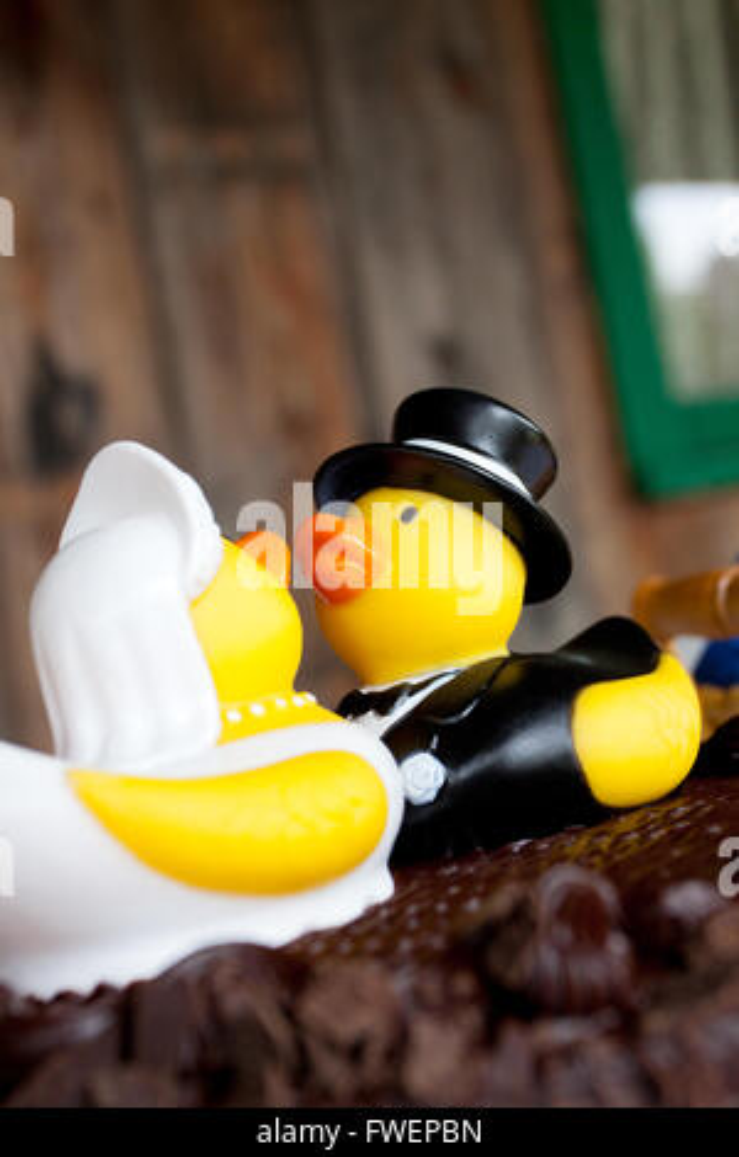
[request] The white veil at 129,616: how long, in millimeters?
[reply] 56 mm
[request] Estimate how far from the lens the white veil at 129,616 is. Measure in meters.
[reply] 0.342 m
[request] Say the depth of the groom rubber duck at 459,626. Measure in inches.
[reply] 15.3 in
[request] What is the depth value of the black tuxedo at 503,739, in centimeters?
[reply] 36.9 cm
